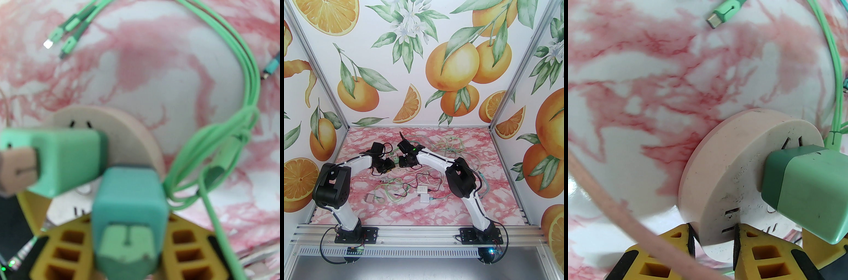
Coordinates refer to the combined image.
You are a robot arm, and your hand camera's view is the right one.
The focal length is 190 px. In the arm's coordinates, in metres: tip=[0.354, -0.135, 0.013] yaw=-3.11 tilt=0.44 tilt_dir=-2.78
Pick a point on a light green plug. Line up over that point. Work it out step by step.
Light green plug: pixel (819, 191)
Spot straight below the gripper: (703, 226)
Gap right in the image ≈ 0.029 m
Gap up in the image ≈ 0.036 m
Image right, in the arm's axes = (cos(yaw), sin(yaw)) = (cos(-3.11), sin(-3.11)) = (-1.000, -0.032)
Image up, in the arm's axes = (-sin(yaw), cos(yaw)) = (0.032, -1.000)
Move = gap right · image right + gap up · image up = 0.029 · (-1.000, -0.032) + 0.036 · (0.032, -1.000) = (-0.028, -0.037) m
Goal = tip + move = (0.354, -0.135) + (-0.028, -0.037) = (0.326, -0.172) m
Length of the move = √((-0.028)² + (-0.037)²) = 0.046 m
Lined up before moving (within 0.02 m)? 0.046 ≥ 0.02, so no
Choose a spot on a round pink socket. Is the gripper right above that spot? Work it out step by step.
Round pink socket: pixel (739, 175)
Spot straight below the gripper: (703, 226)
Gap right in the image ≈ 0.012 m
Gap up in the image ≈ 0.034 m
Image right, in the arm's axes = (cos(yaw), sin(yaw)) = (cos(-3.11), sin(-3.11)) = (-1.000, -0.032)
Image up, in the arm's axes = (-sin(yaw), cos(yaw)) = (0.032, -1.000)
Move = gap right · image right + gap up · image up = 0.012 · (-1.000, -0.032) + 0.034 · (0.032, -1.000) = (-0.011, -0.034) m
Goal = tip + move = (0.354, -0.135) + (-0.011, -0.034) = (0.343, -0.169) m
Length of the move = √((-0.011)² + (-0.034)²) = 0.036 m
Lined up (within 0.02 m)? 0.036 ≥ 0.02, so no
